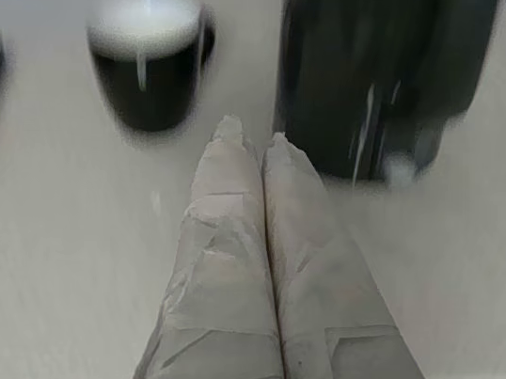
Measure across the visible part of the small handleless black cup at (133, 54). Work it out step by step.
Actual size ≈ 8.4 cm
Edge pixels: (91, 45), (202, 70)
Size in pixels = √((202 - 91)² + (70 - 45)²) = 114 px
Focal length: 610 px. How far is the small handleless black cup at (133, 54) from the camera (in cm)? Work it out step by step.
Distance = focal length × actual size / size in pixels = 610 × 8.4 / 114 = 44.9 cm
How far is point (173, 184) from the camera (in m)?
0.432
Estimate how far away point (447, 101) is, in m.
0.386
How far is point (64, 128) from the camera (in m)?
0.478
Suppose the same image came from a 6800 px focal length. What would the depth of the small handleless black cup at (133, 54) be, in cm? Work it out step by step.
Distance = focal length × actual size / size in pixels = 6800 × 8.4 / 114 = 501.1 cm
